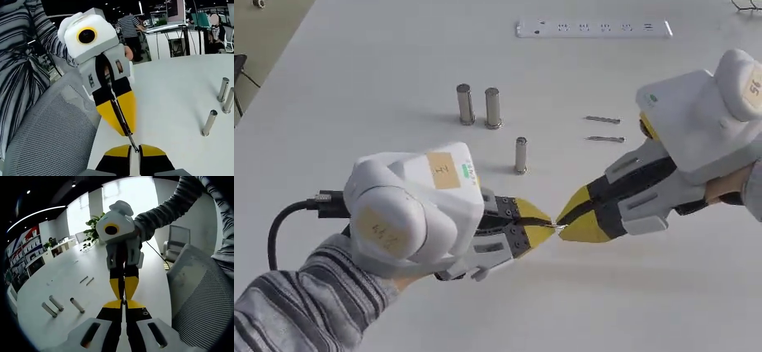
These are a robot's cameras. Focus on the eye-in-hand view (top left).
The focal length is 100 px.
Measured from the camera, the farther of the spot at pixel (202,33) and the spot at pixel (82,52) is the spot at pixel (202,33).
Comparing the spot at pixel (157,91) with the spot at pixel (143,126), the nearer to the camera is the spot at pixel (143,126).
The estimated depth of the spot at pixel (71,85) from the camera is 12.1 in.
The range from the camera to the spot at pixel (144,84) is 14.4 in.
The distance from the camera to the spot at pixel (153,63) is 19.5 in.
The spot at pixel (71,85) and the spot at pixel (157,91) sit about 10.5 in from each other.
